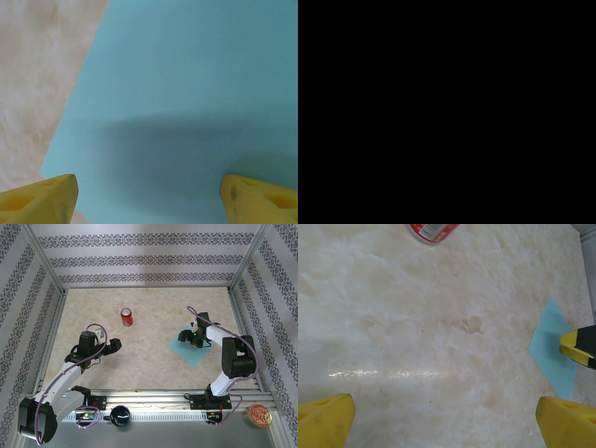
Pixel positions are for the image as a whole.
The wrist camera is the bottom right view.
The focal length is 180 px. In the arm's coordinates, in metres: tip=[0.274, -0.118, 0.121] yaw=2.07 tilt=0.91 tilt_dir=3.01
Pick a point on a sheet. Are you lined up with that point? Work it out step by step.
Sheet: at (549, 354)
Going straight down, the gripper lands at: (377, 393)
Gap right in the image: about 0.365 m
Gap up in the image: about 0.071 m
Image right, in the arm's axes = (cos(yaw), sin(yaw)) = (cos(2.07), sin(2.07)) = (-0.479, 0.878)
Image up, in the arm's axes = (-sin(yaw), cos(yaw)) = (-0.878, -0.479)
Move = gap right * image right + gap up * image up = 0.365 * (-0.479, 0.878) + 0.071 * (-0.878, -0.479) = (-0.237, 0.286) m
Target = tip + move = (0.274, -0.118) + (-0.237, 0.286) = (0.037, 0.168) m
Length of the move = sqrt((-0.237)^2 + 0.286^2) = 0.371 m
Lined up (within 0.02 m)? 0.371 >= 0.02, so no
